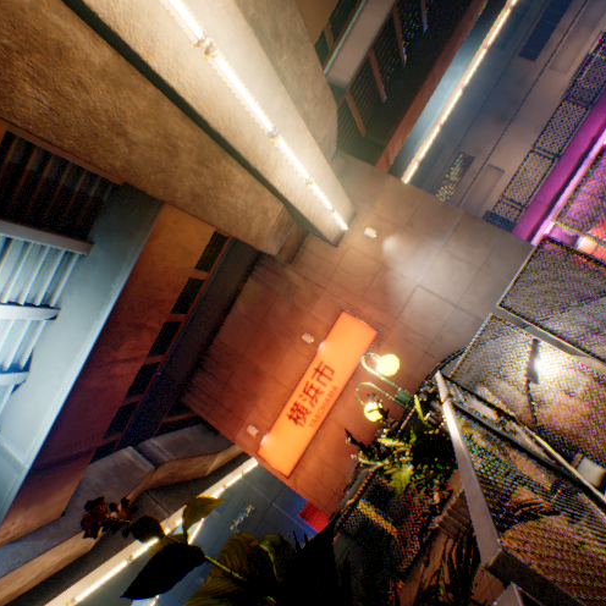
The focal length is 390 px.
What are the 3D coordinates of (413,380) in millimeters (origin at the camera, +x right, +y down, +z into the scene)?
(4020, 2839, 14023)

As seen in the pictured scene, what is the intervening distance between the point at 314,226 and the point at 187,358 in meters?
8.61

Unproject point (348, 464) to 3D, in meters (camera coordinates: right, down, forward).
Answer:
(1.74, 6.14, 14.47)

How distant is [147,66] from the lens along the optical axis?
507cm

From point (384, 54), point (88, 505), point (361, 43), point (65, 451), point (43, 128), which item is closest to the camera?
point (88, 505)

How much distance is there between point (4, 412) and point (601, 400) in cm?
1224

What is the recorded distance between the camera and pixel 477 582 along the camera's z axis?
366 cm

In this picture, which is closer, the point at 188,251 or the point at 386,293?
the point at 188,251

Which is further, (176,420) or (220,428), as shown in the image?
(176,420)

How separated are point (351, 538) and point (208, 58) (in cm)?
724

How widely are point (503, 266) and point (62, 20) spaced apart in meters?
13.2

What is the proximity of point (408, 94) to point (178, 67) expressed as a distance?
15951 millimetres

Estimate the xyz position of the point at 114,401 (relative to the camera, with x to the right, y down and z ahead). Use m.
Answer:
(-5.19, 2.73, 10.67)

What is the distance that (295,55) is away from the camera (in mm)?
8291

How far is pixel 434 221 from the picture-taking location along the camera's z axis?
14.3 m

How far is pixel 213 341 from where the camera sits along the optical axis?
711 inches

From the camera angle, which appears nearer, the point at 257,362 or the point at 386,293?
the point at 386,293

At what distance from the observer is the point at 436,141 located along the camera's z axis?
38936mm

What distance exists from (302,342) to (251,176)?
7.76 meters

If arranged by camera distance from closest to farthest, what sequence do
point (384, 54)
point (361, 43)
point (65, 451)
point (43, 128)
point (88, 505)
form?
point (88, 505)
point (43, 128)
point (65, 451)
point (361, 43)
point (384, 54)

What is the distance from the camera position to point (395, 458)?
4.85m

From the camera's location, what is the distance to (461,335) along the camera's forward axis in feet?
44.9

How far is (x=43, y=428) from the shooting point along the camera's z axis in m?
9.15
